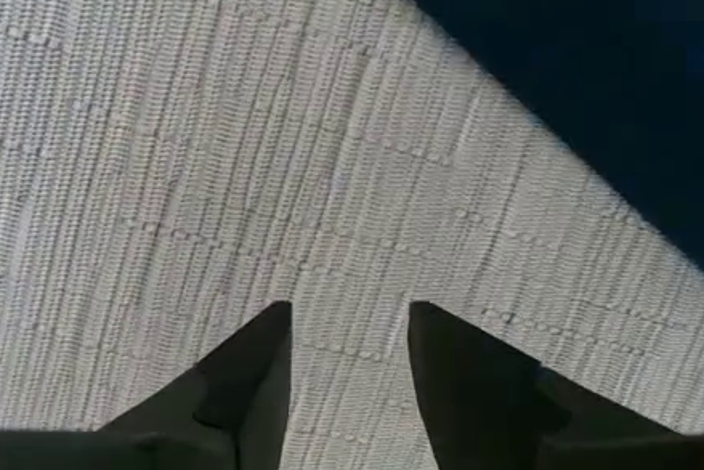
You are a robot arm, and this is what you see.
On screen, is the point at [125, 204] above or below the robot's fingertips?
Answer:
In the image, the point at [125, 204] is above the robot's fingertips.
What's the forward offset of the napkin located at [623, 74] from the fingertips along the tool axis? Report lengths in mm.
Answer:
The remaining forward travel before the fingers are even with the napkin located at [623, 74] is 55 mm.
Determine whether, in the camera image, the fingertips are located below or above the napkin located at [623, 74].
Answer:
In the camera image, the fingertips are below the napkin located at [623, 74].
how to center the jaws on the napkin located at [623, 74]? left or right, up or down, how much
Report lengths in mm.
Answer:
Before approaching the napkin located at [623, 74], the arm must first move 79 mm right and 49 mm up.
